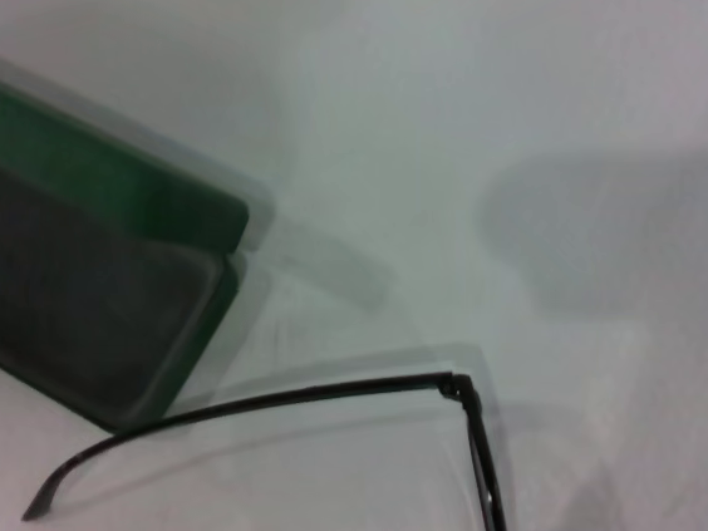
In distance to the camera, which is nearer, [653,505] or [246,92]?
[653,505]

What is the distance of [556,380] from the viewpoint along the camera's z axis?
9.84 inches

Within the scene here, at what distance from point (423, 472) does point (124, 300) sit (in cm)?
11.5

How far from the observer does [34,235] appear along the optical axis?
26.7 cm

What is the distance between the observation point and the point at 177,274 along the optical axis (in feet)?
0.846

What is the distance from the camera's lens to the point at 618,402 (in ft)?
0.808

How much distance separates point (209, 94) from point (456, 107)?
95 mm

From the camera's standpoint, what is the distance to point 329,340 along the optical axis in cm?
26.1

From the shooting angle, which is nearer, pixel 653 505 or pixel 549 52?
pixel 653 505

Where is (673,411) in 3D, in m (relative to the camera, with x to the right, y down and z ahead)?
(0.101, 0.046, 0.244)

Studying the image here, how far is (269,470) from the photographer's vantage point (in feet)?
0.821

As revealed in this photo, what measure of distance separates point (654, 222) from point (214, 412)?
16.3 cm

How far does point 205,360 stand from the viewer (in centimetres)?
26.2

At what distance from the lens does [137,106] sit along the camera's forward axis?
295 mm

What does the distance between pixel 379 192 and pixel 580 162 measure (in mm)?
71

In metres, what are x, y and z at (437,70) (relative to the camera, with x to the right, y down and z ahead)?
(0.031, -0.073, 0.286)

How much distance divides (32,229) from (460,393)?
0.159m

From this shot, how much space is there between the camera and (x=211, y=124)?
29.0 centimetres

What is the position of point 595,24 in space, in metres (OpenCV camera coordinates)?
(0.089, -0.089, 0.285)

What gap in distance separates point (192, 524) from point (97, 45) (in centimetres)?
18.7
